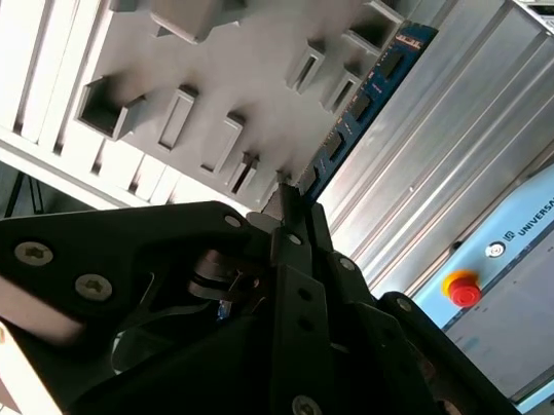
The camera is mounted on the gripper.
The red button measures 1.1 inches across.
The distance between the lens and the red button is 15.5 inches.
